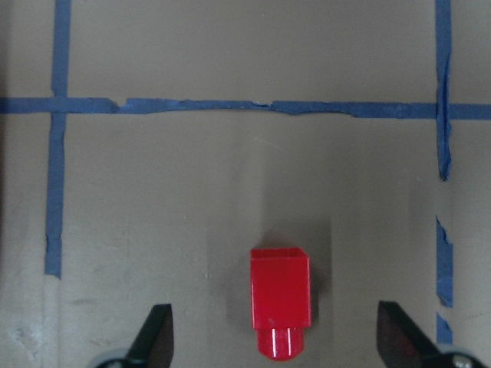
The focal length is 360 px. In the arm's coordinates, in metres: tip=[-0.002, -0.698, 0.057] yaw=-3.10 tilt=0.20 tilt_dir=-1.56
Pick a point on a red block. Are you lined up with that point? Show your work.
Red block: at (280, 270)
Going straight down, the gripper lands at: (269, 298)
Gap right in the picture ≈ 0.006 m
Gap up in the picture ≈ 0.015 m
Picture right, in the arm's axes = (cos(yaw), sin(yaw)) = (cos(-3.10), sin(-3.10)) = (-0.999, -0.042)
Picture up, in the arm's axes = (-sin(yaw), cos(yaw)) = (0.042, -0.999)
Move = gap right × picture right + gap up × picture up = 0.006 × (-0.999, -0.042) + 0.015 × (0.042, -0.999) = (-0.005, -0.015) m
Goal = tip + move = (-0.002, -0.698) + (-0.005, -0.015) = (-0.007, -0.713) m
Distance to move = √((-0.005)² + (-0.015)²) = 0.016 m
Lined up (within 0.02 m)? 0.016 < 0.02, so yes
